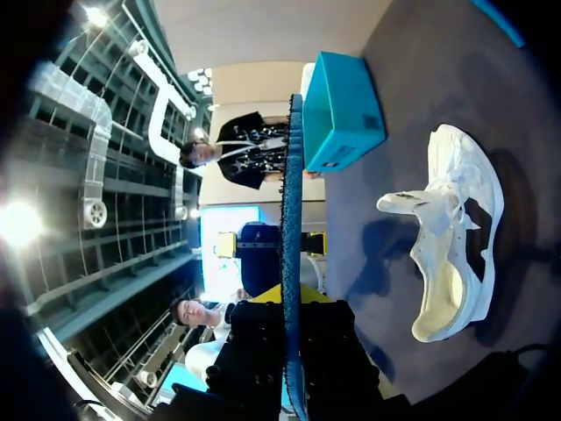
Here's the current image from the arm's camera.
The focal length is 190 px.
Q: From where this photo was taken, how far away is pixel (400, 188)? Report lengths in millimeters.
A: roughly 361 millimeters
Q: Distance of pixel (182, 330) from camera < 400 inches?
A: yes
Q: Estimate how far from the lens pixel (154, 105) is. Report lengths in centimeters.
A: roughly 304.6 centimeters
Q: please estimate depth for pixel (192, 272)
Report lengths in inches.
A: roughly 222.9 inches
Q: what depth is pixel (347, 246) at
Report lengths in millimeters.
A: roughly 683 millimeters
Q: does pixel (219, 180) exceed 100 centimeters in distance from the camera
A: yes
